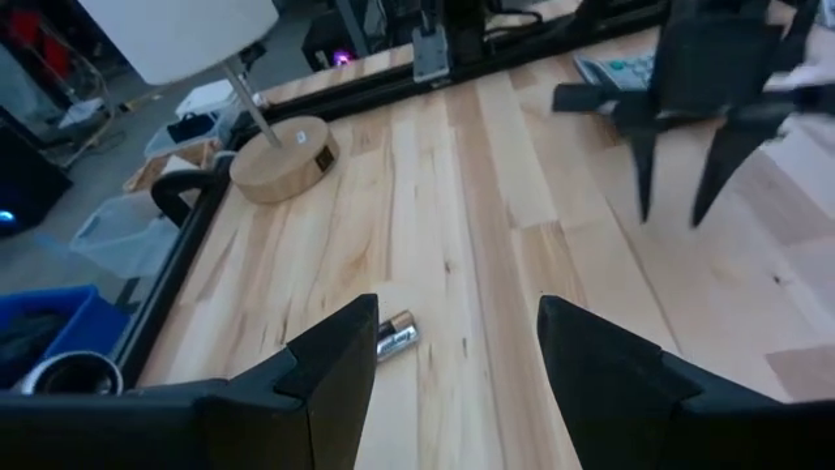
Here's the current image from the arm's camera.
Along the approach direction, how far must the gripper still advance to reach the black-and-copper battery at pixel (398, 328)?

18.8 centimeters.

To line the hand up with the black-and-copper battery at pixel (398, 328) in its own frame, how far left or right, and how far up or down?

Left 2.9 centimeters and down 12.1 centimeters.

